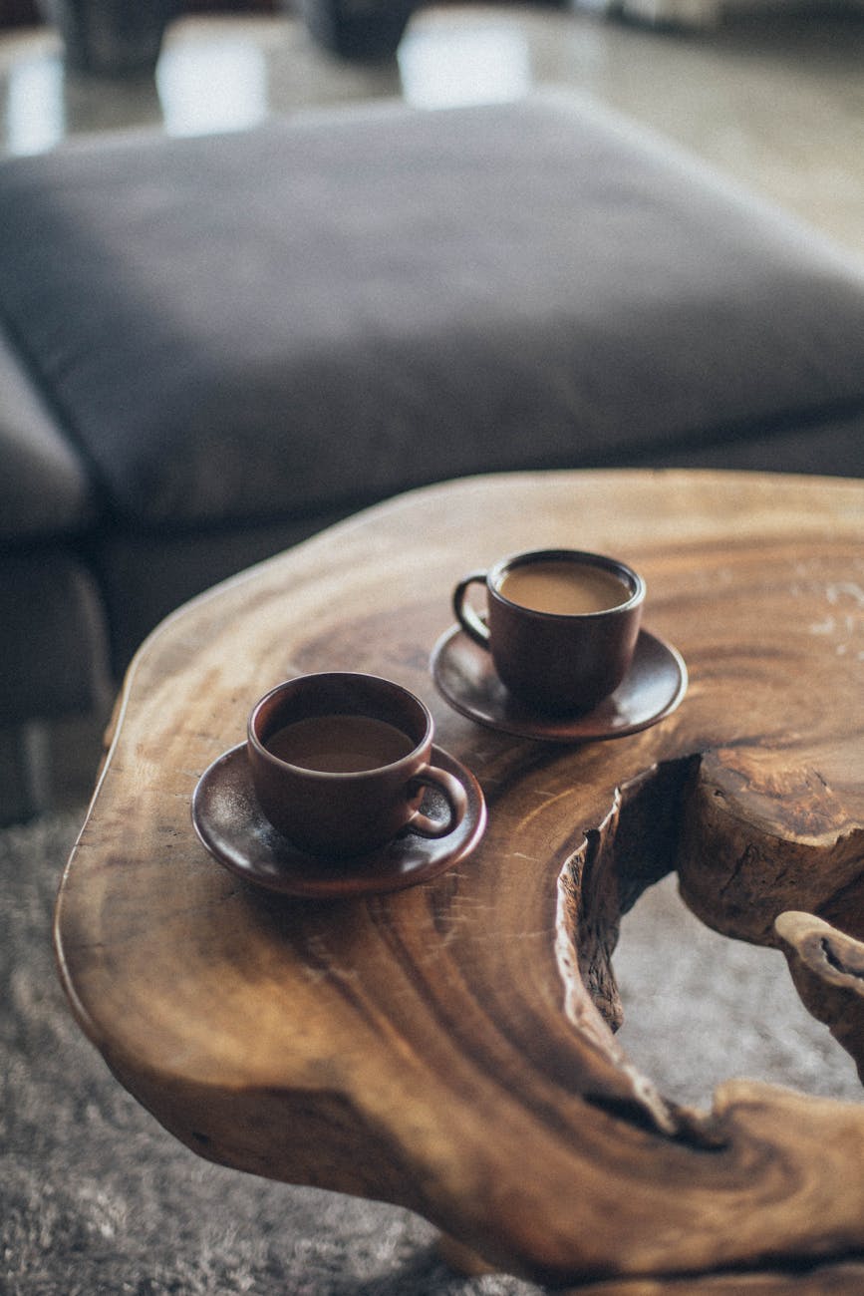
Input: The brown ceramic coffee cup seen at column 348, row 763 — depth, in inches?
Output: about 37.5 inches
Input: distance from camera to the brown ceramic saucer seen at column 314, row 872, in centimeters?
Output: about 93.6 centimeters
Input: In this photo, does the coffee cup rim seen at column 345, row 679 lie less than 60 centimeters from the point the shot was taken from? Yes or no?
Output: no
